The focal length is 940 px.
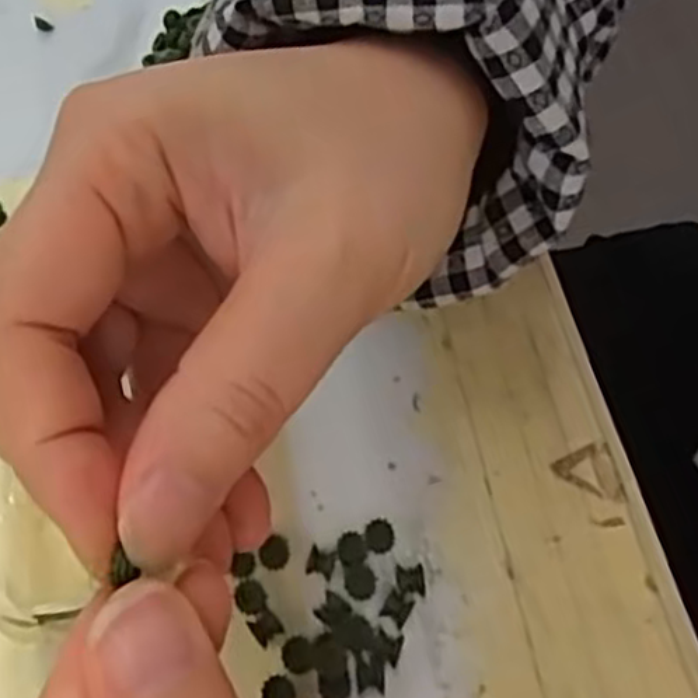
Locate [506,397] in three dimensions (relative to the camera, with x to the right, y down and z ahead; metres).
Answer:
(0.042, 0.011, 0.268)

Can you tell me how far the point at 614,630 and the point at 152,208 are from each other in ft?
0.516

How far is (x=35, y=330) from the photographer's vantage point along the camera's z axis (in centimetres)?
15.0

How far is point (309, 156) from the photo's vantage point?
6.52 inches

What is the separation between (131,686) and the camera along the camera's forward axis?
0.139 metres

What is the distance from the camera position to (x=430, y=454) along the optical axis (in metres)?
0.262

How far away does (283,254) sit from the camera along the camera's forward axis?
16.3 cm

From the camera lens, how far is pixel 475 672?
241mm

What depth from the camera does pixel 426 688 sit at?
0.782 ft

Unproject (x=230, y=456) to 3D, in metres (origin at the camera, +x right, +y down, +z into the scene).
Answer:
(-0.020, 0.016, 0.153)

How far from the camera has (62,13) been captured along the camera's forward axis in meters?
0.326

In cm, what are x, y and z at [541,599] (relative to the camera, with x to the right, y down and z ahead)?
(4.5, 5.8, 24.8)

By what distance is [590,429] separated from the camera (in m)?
0.267

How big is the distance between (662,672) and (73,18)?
0.900 feet
